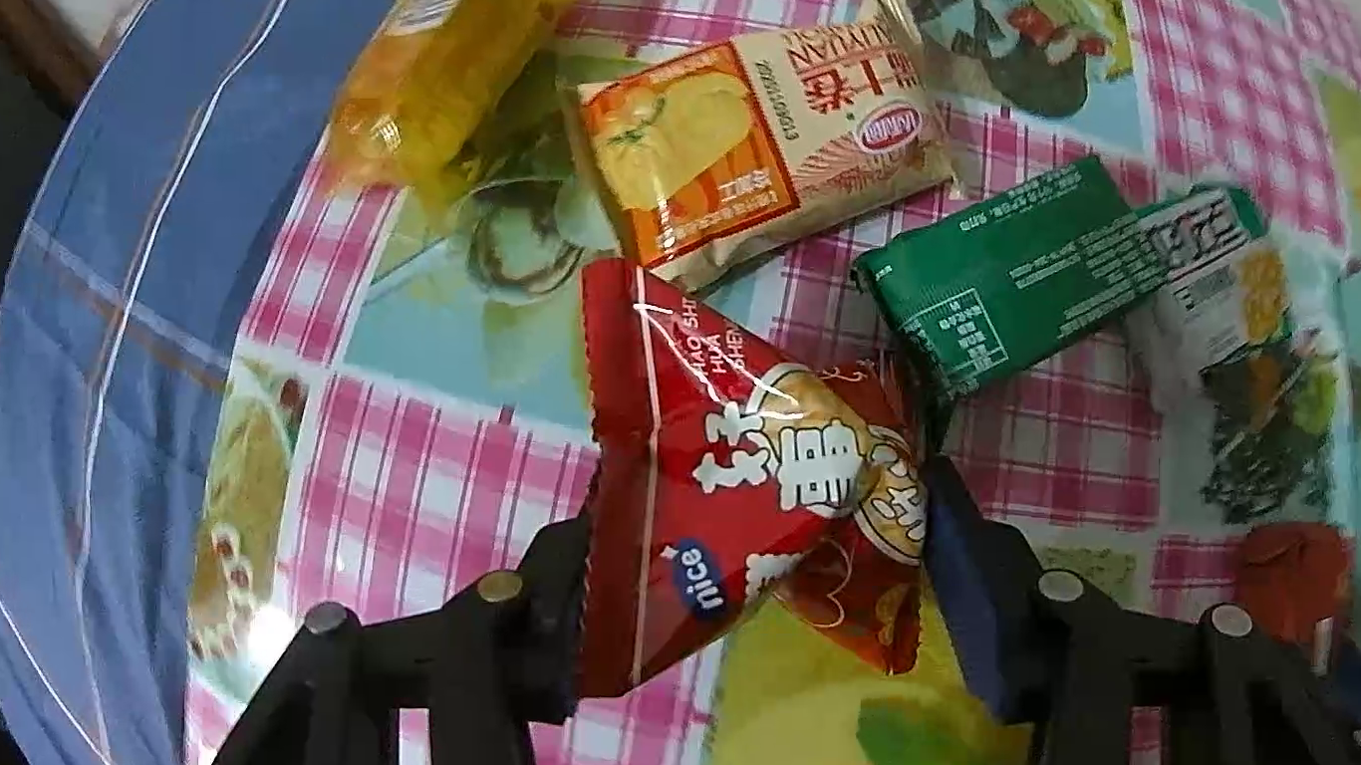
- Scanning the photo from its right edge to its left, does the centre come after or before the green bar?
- After.
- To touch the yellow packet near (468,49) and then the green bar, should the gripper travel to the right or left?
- Right.
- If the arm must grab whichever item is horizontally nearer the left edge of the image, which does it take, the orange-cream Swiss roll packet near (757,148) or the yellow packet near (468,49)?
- The yellow packet.
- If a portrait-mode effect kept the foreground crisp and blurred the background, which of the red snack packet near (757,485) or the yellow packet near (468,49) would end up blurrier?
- The yellow packet.
